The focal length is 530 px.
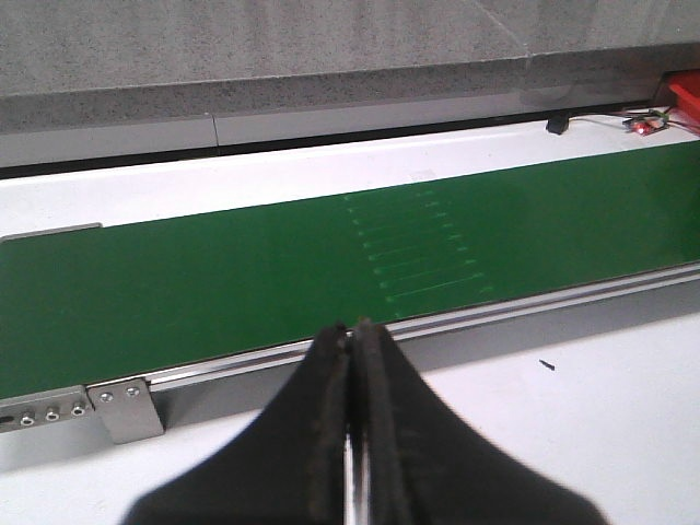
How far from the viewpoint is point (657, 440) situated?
385 millimetres

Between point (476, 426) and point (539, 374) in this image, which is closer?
point (476, 426)

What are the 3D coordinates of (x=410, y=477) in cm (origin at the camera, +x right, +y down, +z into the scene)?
(0.7, 2.9, 6.6)

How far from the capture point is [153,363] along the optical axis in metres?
0.342

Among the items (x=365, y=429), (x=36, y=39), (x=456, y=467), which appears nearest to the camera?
(x=456, y=467)

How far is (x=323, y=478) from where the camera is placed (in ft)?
0.211

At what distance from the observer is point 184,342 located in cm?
35.5

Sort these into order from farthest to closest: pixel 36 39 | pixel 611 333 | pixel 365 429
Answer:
pixel 36 39 → pixel 611 333 → pixel 365 429

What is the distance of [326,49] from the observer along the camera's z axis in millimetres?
630

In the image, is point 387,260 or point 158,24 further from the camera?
point 158,24

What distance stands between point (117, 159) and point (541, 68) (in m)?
0.508

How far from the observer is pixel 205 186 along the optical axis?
0.590m

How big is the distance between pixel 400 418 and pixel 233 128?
1.904 feet

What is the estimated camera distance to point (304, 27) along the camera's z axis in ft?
2.217

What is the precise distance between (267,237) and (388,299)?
11.4cm

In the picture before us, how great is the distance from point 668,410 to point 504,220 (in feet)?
0.610

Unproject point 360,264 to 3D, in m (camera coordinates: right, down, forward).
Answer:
(0.007, 0.020, 0.412)

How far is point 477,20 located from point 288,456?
743 millimetres

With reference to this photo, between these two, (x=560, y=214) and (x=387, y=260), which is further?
(x=560, y=214)

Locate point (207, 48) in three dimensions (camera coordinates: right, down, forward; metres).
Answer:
(-0.164, -0.217, 0.618)

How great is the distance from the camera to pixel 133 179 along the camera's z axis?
594mm

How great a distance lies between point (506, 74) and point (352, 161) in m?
0.212

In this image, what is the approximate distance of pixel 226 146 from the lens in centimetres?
63.5
